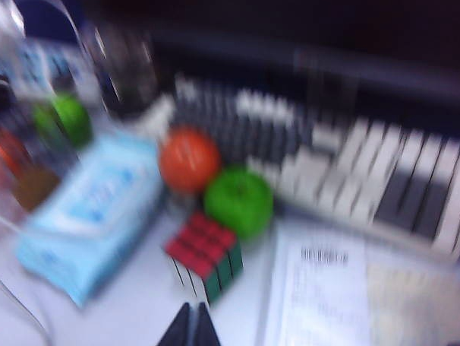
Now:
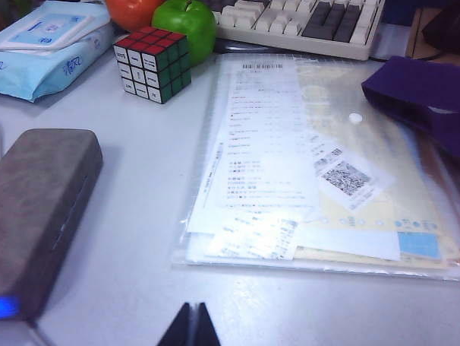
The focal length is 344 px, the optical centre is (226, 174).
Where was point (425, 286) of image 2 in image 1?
out of view
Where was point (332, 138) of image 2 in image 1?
out of view
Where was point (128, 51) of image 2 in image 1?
[177, 265]
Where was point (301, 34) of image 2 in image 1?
[373, 218]
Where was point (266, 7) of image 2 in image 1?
[333, 165]
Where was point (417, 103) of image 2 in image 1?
out of view
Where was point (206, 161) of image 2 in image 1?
out of view
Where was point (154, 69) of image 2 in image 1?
[201, 286]
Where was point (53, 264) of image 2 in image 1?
out of view
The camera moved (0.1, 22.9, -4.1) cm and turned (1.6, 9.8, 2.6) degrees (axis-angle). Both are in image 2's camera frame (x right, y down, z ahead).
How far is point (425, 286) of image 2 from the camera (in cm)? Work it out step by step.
In image 1: out of view, so can't triangulate
Estimated depth ≈ 22.4 cm
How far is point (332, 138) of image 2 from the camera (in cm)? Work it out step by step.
In image 1: out of view, so can't triangulate
Estimated depth ≈ 31.6 cm
